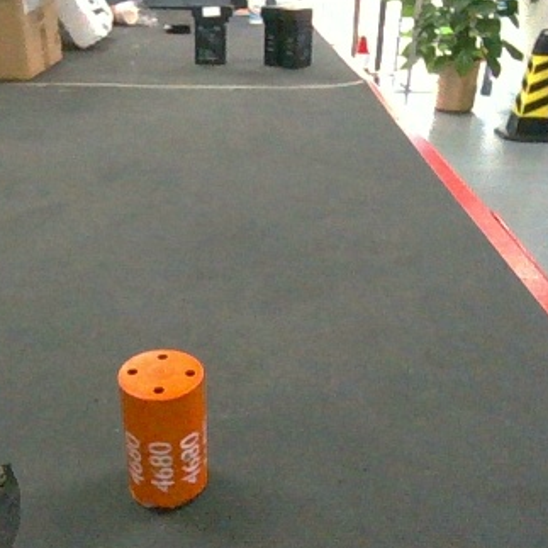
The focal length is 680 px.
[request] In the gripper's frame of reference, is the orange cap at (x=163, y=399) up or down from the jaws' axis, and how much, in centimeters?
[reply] 14.0 centimeters down
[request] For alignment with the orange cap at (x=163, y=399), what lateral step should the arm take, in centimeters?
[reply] 4.6 centimeters left
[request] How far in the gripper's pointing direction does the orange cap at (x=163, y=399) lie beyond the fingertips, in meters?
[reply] 0.192 meters
